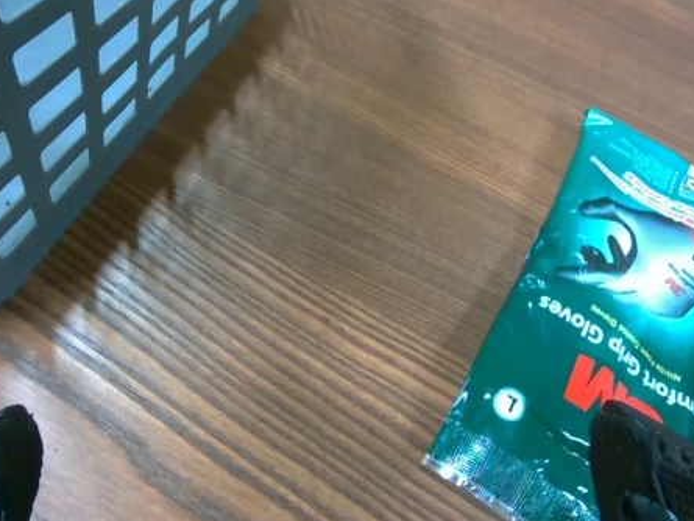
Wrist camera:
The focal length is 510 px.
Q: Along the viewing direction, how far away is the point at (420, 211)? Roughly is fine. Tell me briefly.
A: It's 313 mm away.
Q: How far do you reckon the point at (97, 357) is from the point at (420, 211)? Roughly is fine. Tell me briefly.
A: Best guess: 196 mm.
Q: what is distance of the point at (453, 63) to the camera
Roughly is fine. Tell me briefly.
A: I'd estimate 394 mm.
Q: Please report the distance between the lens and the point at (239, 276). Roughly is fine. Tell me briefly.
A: That's 261 mm.
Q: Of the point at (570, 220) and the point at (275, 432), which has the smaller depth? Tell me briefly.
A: Looks like the point at (275, 432).
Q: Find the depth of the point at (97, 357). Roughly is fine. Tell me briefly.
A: The depth is 225 mm.
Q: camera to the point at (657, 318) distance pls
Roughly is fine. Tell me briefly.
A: It's 293 mm away.
